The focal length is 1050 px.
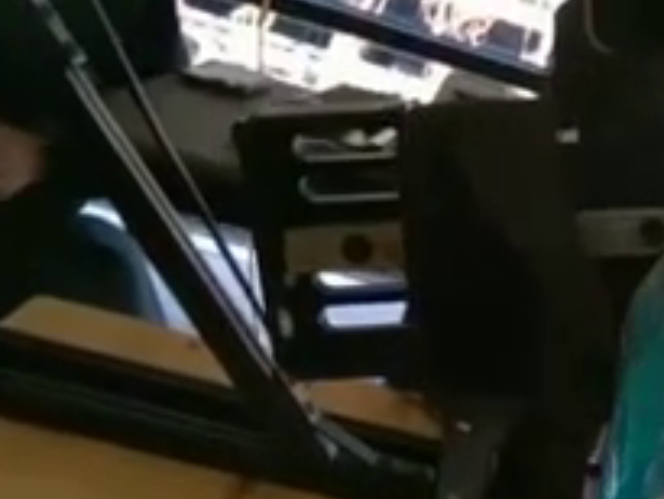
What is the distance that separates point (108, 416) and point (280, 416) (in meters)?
0.092

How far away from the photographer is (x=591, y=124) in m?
0.210

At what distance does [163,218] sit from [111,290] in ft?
0.850

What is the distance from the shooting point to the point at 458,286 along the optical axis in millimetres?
193

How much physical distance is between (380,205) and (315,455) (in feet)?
1.340

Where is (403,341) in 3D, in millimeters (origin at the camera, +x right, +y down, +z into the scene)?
(14, 18, 205)

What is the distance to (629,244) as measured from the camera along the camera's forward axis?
20.8 centimetres

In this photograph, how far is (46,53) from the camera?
0.575m

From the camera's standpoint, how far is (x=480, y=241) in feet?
0.623

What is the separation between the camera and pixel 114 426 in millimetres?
614

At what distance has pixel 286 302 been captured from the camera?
0.214 meters

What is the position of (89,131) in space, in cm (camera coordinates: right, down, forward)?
(-11.6, -5.7, 58.1)

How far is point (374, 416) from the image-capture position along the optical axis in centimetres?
69.7

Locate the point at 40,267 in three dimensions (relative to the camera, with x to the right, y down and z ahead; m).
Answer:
(-0.198, 0.016, 0.816)

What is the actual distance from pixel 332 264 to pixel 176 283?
38.9 centimetres

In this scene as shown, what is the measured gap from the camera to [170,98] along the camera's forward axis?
3.787 feet
